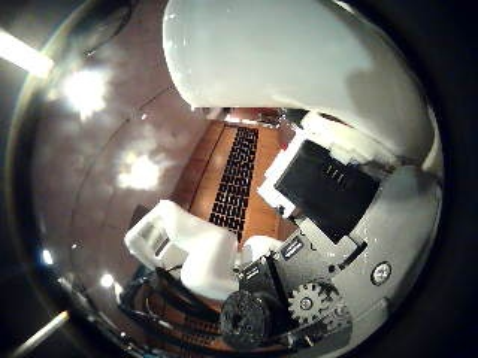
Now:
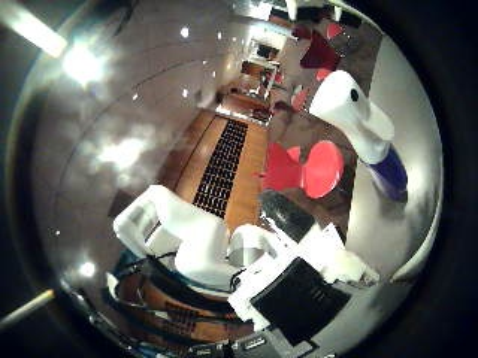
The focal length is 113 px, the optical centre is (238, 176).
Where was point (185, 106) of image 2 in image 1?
[195, 118]
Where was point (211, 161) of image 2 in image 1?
[226, 170]
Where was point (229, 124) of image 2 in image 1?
[239, 132]
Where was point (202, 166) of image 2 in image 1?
[217, 176]
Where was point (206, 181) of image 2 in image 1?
[223, 190]
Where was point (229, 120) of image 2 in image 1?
[239, 127]
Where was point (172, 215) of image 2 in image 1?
[180, 228]
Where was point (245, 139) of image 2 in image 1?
[257, 144]
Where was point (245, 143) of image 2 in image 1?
[258, 148]
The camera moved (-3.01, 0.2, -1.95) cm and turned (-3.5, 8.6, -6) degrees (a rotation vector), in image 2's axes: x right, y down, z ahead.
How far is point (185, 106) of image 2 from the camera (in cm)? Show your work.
Same point in image 1: (195, 118)
Lens distortion: too large to triangulate
Estimated depth: about 312.6 cm
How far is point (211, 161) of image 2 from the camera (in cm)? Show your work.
Same point in image 1: (226, 170)
Lens distortion: small
Corrected for the turn = (226, 170) rotated by (3.5, -8.6, 6) degrees = (209, 161)
Disparity in x = 209 - 211 = -2 px, too small to triangulate
Estimated depth: about 348.9 cm
